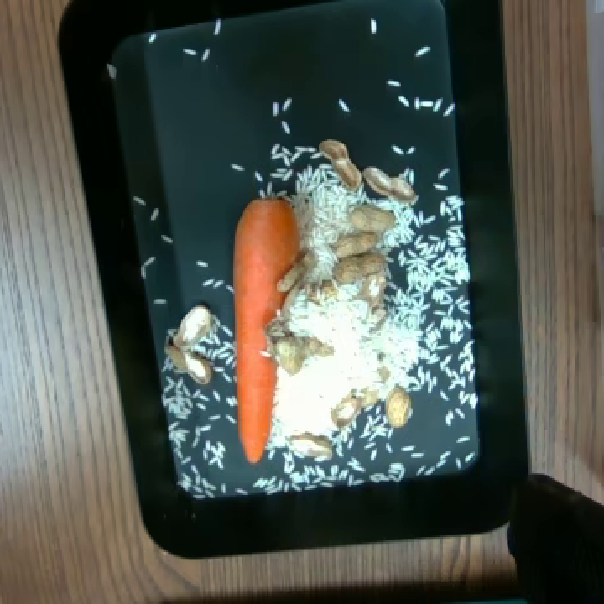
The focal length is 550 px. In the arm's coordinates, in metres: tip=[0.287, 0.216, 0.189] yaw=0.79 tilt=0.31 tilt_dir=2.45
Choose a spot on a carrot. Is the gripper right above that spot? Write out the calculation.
Carrot: at (269, 235)
Going straight down, the gripper lands at: (261, 324)
Offset right in the image ≈ 0.003 m
Offset up in the image ≈ 0.042 m
Image right, in the arm's axes = (cos(yaw), sin(yaw)) = (cos(0.79), sin(0.79)) = (0.704, 0.710)
Image up, in the arm's axes = (-sin(yaw), cos(yaw)) = (-0.710, 0.704)
Move = offset right × image right + offset up × image up = 0.003 × (0.704, 0.710) + 0.042 × (-0.710, 0.704) = (-0.028, 0.032) m
New position = tip + move = (0.287, 0.216) + (-0.028, 0.032) = (0.259, 0.248) m
Distance to move = √((-0.028)² + 0.032²) = 0.043 m
Lined up (within 0.02 m)? 0.043 ≥ 0.02, so no
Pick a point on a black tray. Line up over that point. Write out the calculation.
Black tray: at (455, 504)
Going straight down, the gripper lands at: (261, 324)
Offset right in the image ≈ 0.107 m
Offset up in the image ≈ -0.101 m
Image right, in the arm's axes = (cos(yaw), sin(yaw)) = (cos(0.79), sin(0.79)) = (0.704, 0.710)
Image up, in the arm's axes = (-sin(yaw), cos(yaw)) = (-0.710, 0.704)
Move = offset right × image right + offset up × image up = 0.107 × (0.704, 0.710) + (-0.101) × (-0.710, 0.704) = (0.147, 0.005) m
New position = tip + move = (0.287, 0.216) + (0.147, 0.005) = (0.434, 0.221) m
Distance to move = √(0.147² + 0.005²) = 0.147 m
Already lined up (within 0.02 m)? 0.147 ≥ 0.02, so no
